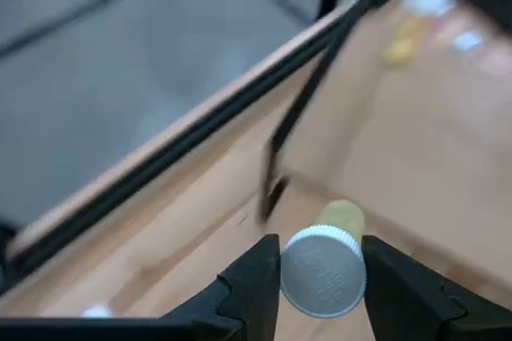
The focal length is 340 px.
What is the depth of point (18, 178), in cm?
123.4
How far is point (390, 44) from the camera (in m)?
0.322
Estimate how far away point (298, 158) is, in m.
0.265
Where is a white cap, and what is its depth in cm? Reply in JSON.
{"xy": [324, 273], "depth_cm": 9.6}
